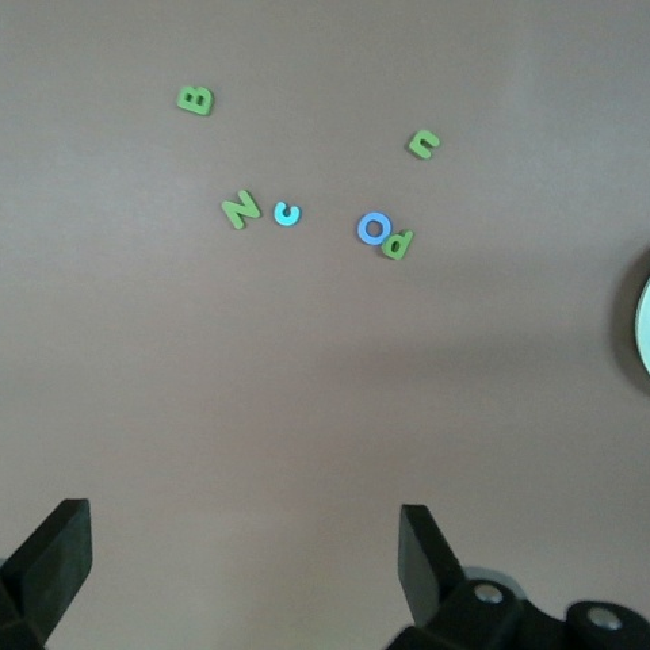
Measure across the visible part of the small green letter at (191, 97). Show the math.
Physical span: about 3.5 cm
Endpoints: (179, 93), (212, 104)
Span in the image = sqrt((212 - 179)^2 + (104 - 93)^2) = 35 px
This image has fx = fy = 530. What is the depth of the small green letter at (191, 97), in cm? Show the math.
Depth = focal length * physical span / span in the image = 530 * 3.5 / 35 = 53.0 cm
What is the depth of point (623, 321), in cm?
55.9
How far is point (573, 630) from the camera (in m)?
0.095
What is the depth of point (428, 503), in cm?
60.3
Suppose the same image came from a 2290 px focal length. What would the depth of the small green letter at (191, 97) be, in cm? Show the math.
Depth = focal length * physical span / span in the image = 2290 * 3.5 / 35 = 229.0 cm
